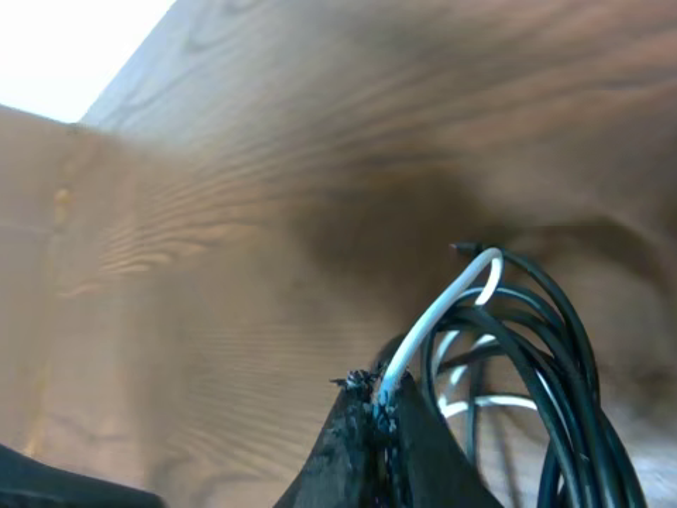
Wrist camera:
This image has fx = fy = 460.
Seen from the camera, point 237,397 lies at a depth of 35.5cm.
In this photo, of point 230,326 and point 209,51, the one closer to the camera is point 230,326.
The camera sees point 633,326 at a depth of 16.3cm.
